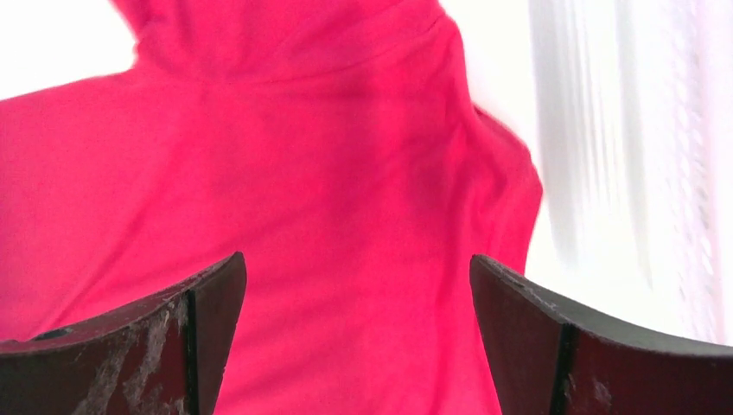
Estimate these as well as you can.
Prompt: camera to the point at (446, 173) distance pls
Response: About 23.1 centimeters

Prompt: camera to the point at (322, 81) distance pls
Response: About 23.5 centimeters

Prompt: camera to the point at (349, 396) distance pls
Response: About 25.2 centimeters

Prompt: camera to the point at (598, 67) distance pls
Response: About 21.6 centimeters

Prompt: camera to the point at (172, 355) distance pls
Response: About 9.1 centimeters

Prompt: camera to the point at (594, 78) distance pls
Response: About 21.7 centimeters

